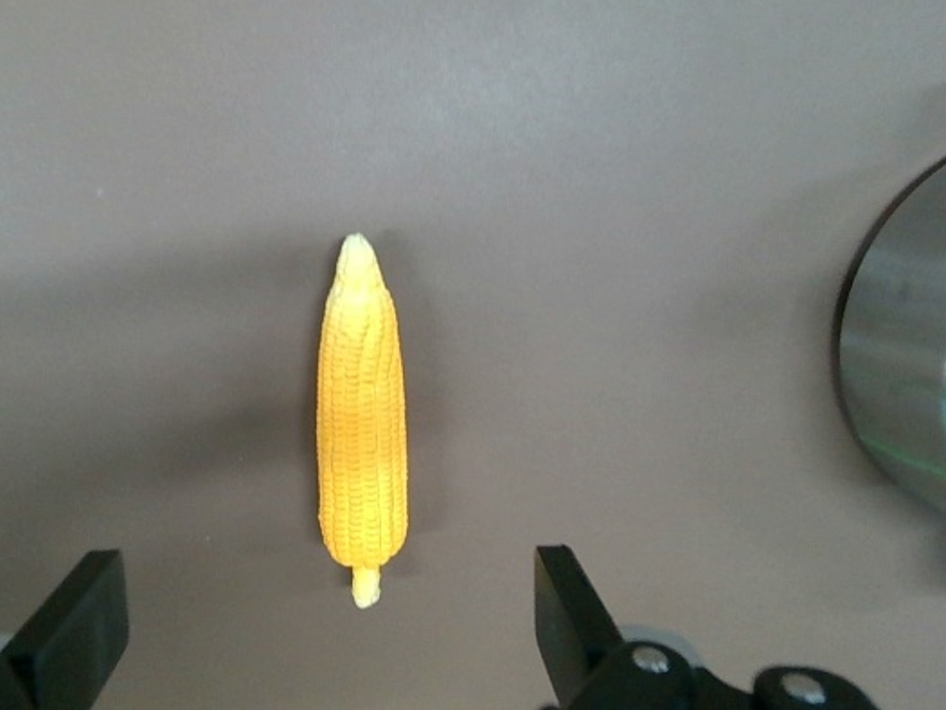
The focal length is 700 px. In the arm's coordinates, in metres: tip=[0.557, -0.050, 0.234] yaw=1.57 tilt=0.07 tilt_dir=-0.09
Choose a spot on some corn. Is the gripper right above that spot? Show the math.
Corn: pixel (360, 355)
Where the gripper would land: (356, 347)
Offset right in the image ≈ 0.002 m
Offset up in the image ≈ -0.004 m
Image right, in the arm's axes = (cos(yaw), sin(yaw)) = (cos(1.57), sin(1.57)) = (0.001, 1.000)
Image up, in the arm's axes = (-sin(yaw), cos(yaw)) = (-1.000, 0.001)
Move = offset right * image right + offset up * image up = 0.002 * (0.001, 1.000) + (-0.004) * (-1.000, 0.001) = (0.004, 0.002) m
Target = tip + move = (0.557, -0.050) + (0.004, 0.002) = (0.561, -0.048) m
Length of the move = sqrt(0.004^2 + 0.002^2) = 0.004 m
Lined up (within 0.02 m)? 0.004 < 0.02, so yes
